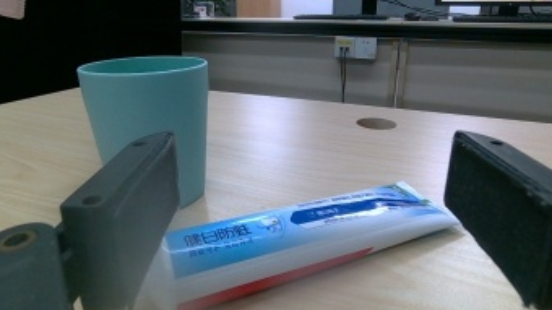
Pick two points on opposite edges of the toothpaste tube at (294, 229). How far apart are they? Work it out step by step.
Actual size ~ 3.5 cm
Opposite edges: (287, 206), (308, 273)
Apparent size = sqrt((308 - 287)**2 + (273 - 206)**2) = 70 px
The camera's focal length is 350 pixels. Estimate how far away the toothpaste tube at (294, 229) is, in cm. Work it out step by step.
Distance = focal length * actual size / apparent size = 350 * 3.5 / 70 = 17.5 cm
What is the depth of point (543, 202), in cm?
6.4
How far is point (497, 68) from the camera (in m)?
1.311
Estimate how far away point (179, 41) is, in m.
1.669
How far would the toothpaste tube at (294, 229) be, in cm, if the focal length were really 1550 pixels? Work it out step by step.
Distance = focal length * actual size / apparent size = 1550 * 3.5 / 70 = 77.5 cm
